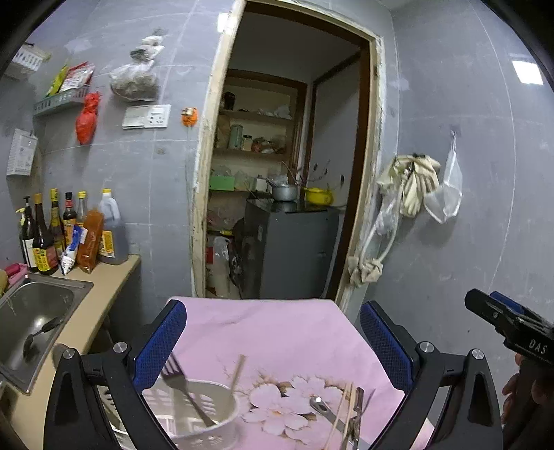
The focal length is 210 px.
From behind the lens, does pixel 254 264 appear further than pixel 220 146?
No

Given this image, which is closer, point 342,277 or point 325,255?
point 342,277

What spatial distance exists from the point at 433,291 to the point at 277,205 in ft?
3.549

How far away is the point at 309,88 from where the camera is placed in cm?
169.4

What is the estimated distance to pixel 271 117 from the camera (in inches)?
70.61

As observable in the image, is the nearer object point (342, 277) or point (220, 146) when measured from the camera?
point (342, 277)

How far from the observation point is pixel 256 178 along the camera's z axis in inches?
75.84

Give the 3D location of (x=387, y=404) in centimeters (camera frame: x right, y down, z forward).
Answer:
(20.3, 29.1, 25.6)

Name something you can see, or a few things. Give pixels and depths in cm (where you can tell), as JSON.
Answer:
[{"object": "white perforated plastic utensil cup", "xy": [222, 434]}, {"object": "silver metal spoon", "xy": [323, 410], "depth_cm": 25.6}, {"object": "steel sink", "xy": [44, 301]}, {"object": "thin wooden chopstick", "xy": [238, 374], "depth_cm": 31.6}, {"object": "dark metal fork", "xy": [183, 388], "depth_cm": 17.8}]

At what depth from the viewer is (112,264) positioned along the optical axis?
57.0 centimetres

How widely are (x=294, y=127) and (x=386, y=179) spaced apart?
4.535 feet

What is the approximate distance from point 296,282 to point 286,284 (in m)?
0.075

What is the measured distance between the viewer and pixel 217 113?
2.098 feet

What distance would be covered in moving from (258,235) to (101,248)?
0.908m

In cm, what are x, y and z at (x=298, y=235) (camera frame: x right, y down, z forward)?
(15.0, -3.1, 125.5)

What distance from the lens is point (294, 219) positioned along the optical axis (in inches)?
47.67

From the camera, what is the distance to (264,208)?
1.281 metres

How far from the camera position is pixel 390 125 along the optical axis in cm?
78.0
